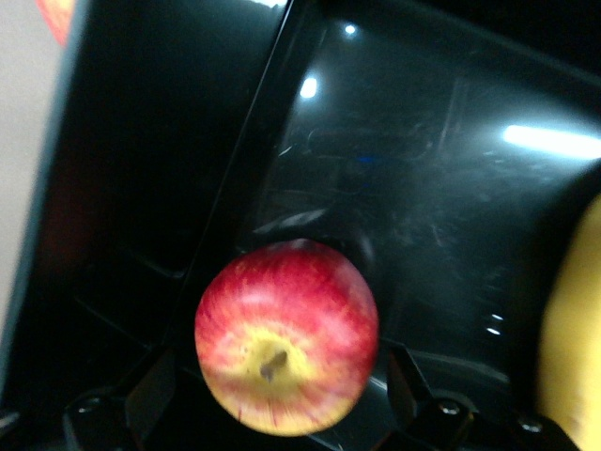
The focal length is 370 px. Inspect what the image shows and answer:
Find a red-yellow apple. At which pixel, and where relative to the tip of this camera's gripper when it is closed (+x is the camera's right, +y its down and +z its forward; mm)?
[286, 338], offset (5, -26, -43)

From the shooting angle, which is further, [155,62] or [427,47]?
[427,47]

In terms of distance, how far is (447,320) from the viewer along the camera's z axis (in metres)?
0.178

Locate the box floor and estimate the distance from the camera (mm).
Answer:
(423, 187), 166 mm

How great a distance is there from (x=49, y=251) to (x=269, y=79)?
0.117 meters

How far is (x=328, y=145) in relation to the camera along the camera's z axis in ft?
0.558

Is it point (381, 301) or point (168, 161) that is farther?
point (381, 301)

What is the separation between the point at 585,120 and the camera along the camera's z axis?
0.148m

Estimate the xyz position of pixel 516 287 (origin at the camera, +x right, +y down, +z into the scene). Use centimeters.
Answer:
(9.9, 2.7, 16.8)

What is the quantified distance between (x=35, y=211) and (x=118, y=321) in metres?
0.079

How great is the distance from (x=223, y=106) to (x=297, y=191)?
0.173 ft

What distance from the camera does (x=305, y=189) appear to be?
0.177 metres

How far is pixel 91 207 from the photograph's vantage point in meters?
0.102

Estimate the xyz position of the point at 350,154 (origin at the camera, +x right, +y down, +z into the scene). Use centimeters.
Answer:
(2.2, -3.5, 16.9)

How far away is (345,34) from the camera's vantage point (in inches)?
6.24

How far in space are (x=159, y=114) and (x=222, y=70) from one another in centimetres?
3.5

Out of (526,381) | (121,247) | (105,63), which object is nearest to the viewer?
(105,63)

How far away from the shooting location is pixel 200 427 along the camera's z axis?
0.655ft

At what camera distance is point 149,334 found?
19.0 centimetres
